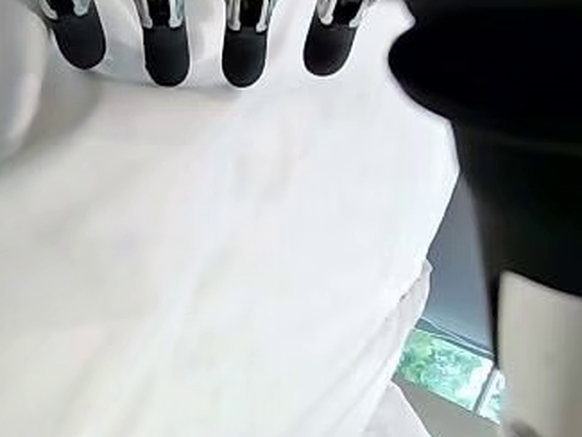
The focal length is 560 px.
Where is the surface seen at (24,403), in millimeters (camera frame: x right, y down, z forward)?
(-107, 75, 218)

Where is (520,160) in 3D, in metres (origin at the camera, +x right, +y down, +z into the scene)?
(0.024, -0.006, 0.064)

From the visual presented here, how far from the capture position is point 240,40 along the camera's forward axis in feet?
0.589

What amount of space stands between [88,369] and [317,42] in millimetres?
170

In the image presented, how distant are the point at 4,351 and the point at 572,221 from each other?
0.204 m

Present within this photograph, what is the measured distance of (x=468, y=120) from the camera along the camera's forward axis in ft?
0.209

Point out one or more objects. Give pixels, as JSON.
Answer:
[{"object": "white duvet", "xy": [149, 308]}]

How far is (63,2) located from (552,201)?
120 mm

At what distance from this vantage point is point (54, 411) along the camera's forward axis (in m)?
0.231

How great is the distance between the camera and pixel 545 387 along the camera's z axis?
77 mm

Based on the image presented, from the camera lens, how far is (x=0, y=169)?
186 mm

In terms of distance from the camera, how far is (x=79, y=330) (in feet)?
0.761

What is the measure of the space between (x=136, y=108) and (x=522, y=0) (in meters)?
0.191

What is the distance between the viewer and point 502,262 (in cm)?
7.4

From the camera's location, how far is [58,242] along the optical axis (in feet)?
0.692
